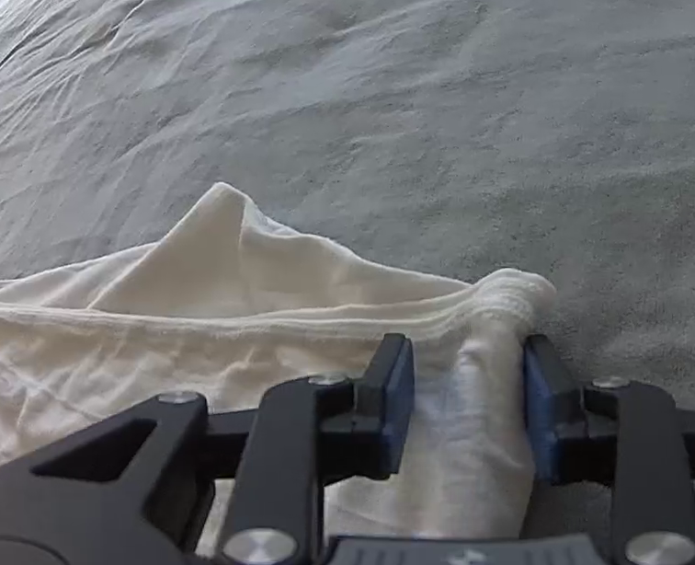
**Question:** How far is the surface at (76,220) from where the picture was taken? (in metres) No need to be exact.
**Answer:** Depth: 0.34 metres.

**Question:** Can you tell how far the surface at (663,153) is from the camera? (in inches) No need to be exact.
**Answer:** Estimated at 7 inches.

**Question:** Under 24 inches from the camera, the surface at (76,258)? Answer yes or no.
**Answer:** yes

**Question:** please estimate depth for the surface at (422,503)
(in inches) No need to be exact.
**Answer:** Estimated at 5 inches.

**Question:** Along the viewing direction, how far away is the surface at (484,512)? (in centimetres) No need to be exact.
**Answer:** It's 12 centimetres away.

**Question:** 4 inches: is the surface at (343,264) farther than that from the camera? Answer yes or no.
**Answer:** yes

